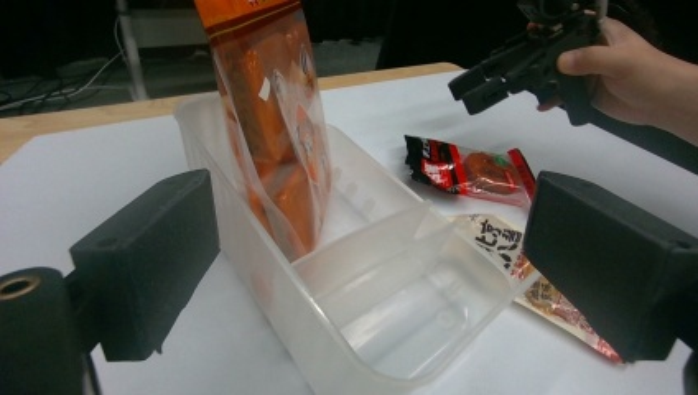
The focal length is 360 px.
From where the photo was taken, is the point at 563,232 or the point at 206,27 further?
the point at 206,27

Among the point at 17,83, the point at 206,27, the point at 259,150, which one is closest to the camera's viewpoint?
the point at 206,27

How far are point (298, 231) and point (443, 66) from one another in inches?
25.16

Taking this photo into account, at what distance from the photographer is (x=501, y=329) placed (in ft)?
0.86

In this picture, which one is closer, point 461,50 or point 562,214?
point 562,214

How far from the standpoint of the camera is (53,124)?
381 mm

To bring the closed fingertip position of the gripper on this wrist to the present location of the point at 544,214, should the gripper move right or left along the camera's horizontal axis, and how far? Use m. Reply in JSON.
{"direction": "right", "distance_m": 0.039}

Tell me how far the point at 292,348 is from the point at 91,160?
265 mm

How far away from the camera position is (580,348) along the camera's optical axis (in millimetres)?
263

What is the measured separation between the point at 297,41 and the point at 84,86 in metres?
1.88

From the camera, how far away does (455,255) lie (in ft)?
0.88

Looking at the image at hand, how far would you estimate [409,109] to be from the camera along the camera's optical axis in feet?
1.69

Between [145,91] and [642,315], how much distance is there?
6.164 feet

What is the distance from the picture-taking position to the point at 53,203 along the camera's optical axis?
0.920 ft

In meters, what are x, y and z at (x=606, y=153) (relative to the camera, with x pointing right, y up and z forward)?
(0.375, 0.064, 0.516)

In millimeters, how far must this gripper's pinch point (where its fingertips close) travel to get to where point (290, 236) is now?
99

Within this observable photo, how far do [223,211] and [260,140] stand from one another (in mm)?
73

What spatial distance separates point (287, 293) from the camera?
0.17 m

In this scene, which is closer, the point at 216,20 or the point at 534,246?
the point at 534,246

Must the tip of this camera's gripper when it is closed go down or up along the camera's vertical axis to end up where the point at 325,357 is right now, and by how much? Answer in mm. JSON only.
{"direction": "down", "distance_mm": 70}

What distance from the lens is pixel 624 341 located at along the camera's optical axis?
6.9 cm

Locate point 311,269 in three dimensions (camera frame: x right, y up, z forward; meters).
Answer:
(-0.023, -0.044, 0.223)

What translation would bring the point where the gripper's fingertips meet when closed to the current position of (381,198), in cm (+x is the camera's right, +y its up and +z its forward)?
(1.8, 0.2, 20.1)

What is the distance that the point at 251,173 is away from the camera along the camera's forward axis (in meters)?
0.17

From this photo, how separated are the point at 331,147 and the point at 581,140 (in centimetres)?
41.9

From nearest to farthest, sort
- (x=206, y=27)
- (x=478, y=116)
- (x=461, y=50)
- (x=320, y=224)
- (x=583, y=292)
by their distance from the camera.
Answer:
1. (x=583, y=292)
2. (x=206, y=27)
3. (x=320, y=224)
4. (x=478, y=116)
5. (x=461, y=50)

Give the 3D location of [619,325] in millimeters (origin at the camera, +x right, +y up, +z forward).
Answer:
(54, -25, 70)
